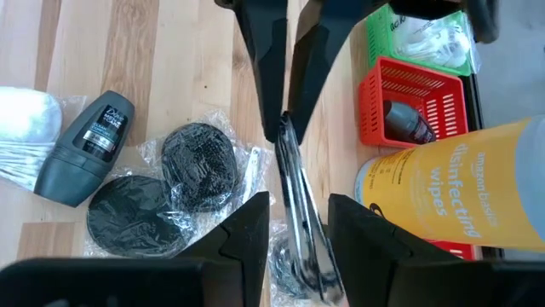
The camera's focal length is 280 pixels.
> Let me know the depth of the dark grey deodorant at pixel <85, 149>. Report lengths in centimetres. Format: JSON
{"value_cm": 22.8}
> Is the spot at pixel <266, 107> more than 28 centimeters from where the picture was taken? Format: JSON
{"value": false}
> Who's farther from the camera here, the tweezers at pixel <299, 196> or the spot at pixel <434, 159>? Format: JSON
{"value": "spot at pixel <434, 159>"}
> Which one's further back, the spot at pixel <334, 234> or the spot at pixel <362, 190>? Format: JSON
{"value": "spot at pixel <362, 190>"}
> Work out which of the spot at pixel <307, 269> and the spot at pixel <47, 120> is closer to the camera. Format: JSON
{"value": "spot at pixel <307, 269>"}
